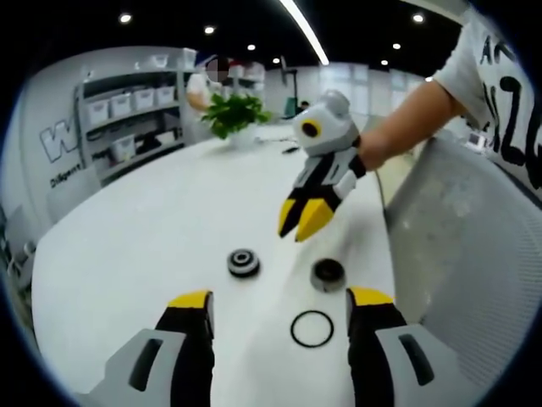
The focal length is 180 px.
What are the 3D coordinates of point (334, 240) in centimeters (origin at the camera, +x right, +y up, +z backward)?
(9.2, -5.0, -26.9)

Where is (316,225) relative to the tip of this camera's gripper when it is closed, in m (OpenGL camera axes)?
(0.039, 0.040, -0.071)

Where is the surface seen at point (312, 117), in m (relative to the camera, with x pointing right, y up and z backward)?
(0.044, 0.111, -0.199)

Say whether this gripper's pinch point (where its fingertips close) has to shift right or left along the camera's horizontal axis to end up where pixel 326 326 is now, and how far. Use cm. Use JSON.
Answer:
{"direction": "right", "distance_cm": 4.9}

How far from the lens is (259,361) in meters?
0.12

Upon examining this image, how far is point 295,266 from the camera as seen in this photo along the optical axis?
0.753 feet

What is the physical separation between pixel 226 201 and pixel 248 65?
173.61 inches

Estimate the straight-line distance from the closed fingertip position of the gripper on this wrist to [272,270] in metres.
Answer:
0.11

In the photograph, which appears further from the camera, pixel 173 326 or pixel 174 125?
pixel 174 125

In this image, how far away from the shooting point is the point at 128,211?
38.6 centimetres

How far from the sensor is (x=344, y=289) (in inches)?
7.52

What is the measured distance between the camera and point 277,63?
4100 mm

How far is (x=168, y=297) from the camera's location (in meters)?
0.18

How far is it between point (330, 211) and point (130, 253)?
0.34 m

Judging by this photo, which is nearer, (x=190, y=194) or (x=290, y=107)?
(x=190, y=194)

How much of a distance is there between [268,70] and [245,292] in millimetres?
5933

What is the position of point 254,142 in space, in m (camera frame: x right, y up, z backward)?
(-0.117, 0.352, -0.923)

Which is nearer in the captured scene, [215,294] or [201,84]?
[215,294]

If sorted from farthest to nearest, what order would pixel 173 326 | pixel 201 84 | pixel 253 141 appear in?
pixel 201 84 > pixel 253 141 > pixel 173 326

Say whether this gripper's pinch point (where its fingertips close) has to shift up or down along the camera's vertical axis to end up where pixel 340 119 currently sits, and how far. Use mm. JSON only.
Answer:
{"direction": "up", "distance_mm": 167}

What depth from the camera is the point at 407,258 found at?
8.60 inches

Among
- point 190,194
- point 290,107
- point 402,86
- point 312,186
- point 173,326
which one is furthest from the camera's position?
point 402,86

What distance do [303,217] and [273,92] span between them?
5.58 m

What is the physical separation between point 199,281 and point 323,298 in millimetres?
158

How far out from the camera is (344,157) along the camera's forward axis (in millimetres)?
203

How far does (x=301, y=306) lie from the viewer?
7.02 inches

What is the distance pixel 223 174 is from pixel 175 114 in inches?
105.53
